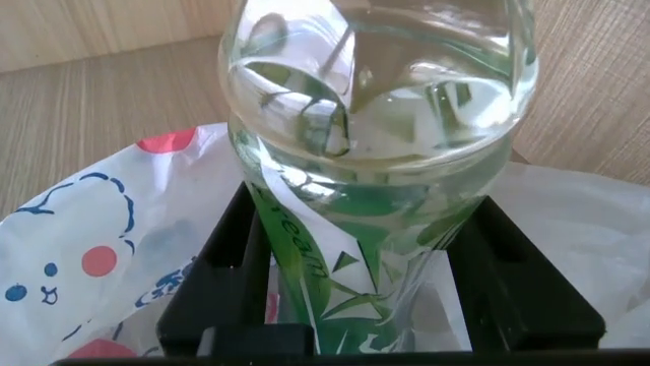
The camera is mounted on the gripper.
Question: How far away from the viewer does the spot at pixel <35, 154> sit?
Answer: around 270 millimetres

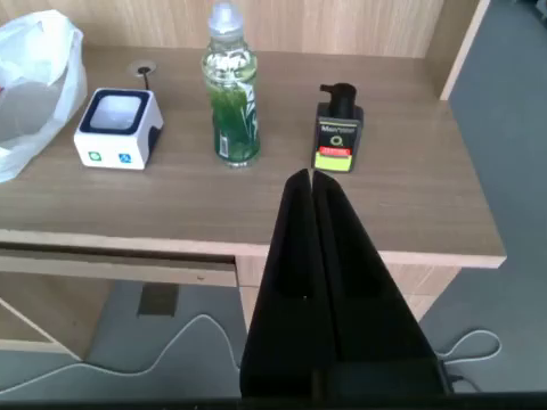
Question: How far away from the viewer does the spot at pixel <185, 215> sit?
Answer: around 516 millimetres

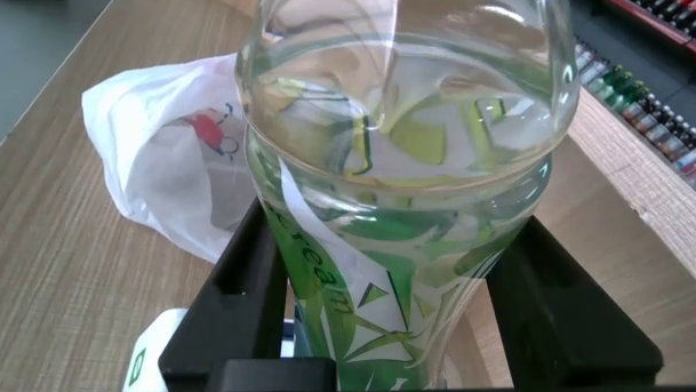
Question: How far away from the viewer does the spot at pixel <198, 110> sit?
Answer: around 315 millimetres

